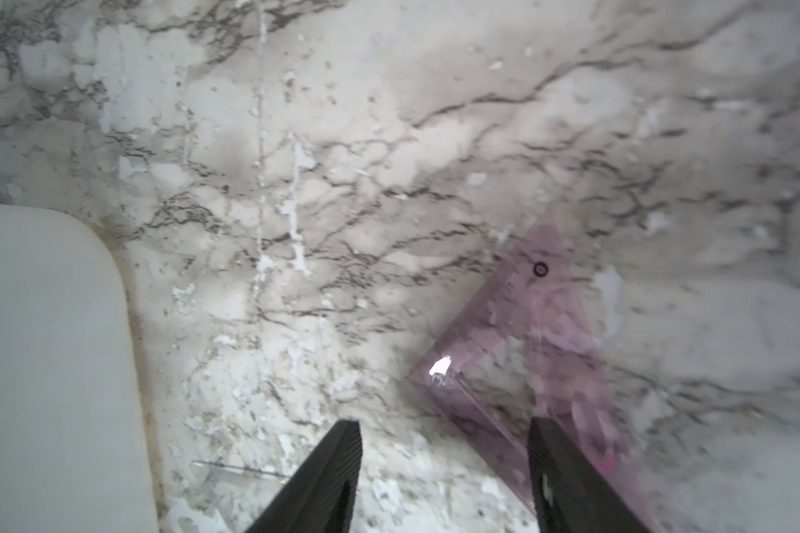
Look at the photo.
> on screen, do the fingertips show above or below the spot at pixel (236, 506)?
above
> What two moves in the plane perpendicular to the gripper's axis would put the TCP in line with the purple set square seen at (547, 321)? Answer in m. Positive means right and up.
+0.032, +0.030
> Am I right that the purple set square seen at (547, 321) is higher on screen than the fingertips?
yes
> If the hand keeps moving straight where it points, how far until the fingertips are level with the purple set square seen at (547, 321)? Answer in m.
0.015
